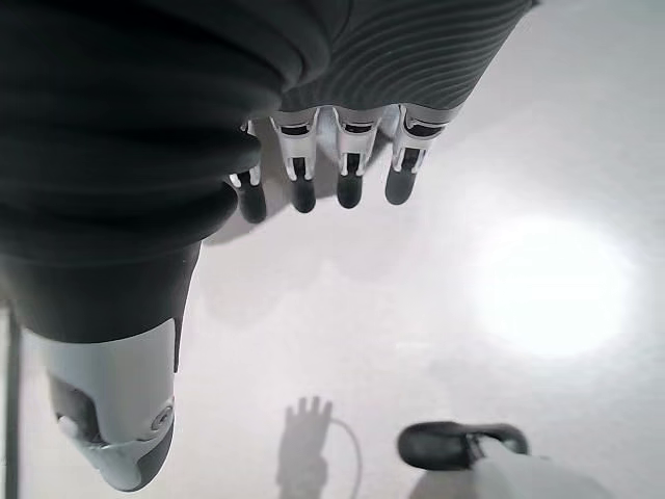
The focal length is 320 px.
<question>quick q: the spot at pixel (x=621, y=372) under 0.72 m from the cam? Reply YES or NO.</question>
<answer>YES</answer>
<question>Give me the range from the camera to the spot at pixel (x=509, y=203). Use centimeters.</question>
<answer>58.5 cm</answer>
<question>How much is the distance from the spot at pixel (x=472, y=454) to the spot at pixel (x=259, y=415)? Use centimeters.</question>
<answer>40.1 cm</answer>
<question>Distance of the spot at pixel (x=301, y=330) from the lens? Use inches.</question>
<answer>26.4 in</answer>
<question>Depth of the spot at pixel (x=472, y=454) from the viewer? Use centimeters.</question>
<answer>46.9 cm</answer>
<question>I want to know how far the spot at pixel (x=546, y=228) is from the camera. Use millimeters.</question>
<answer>551 mm</answer>
